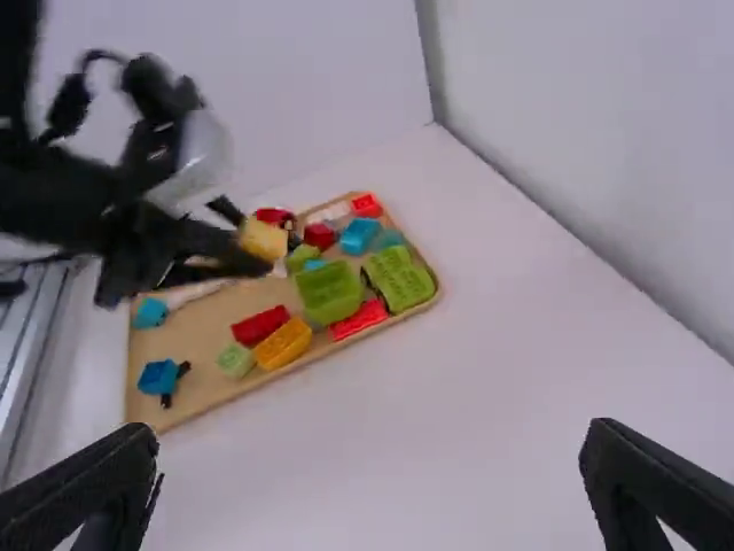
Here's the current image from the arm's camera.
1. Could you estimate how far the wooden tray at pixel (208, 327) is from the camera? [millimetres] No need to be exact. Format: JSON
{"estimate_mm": 561}
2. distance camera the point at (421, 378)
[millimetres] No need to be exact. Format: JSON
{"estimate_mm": 443}
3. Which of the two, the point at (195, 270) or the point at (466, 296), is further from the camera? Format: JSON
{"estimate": "point at (466, 296)"}
